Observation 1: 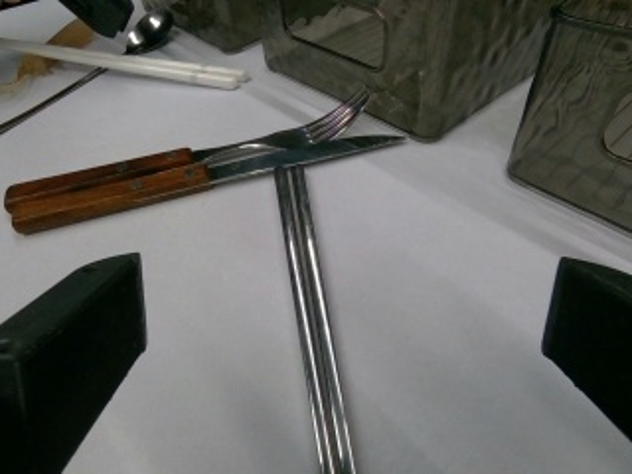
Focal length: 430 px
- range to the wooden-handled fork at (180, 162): 225 mm
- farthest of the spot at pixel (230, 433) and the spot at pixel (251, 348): the spot at pixel (251, 348)
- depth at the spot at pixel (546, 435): 131 mm
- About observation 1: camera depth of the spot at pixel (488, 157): 228 mm
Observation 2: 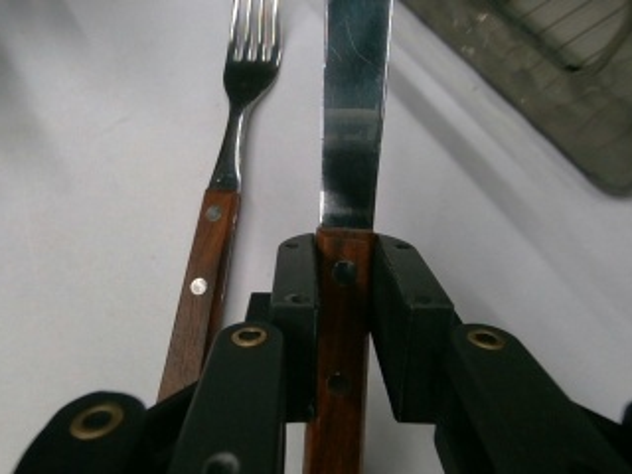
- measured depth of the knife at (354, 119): 83 mm
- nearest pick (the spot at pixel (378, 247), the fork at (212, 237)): the spot at pixel (378, 247)
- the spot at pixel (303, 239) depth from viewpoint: 95 mm
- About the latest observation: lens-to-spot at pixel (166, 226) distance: 162 mm
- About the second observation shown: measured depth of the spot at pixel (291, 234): 156 mm
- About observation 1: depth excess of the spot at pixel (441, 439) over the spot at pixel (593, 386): 47 mm
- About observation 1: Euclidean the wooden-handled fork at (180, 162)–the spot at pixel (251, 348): 115 mm
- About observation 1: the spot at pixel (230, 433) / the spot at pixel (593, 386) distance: 102 mm
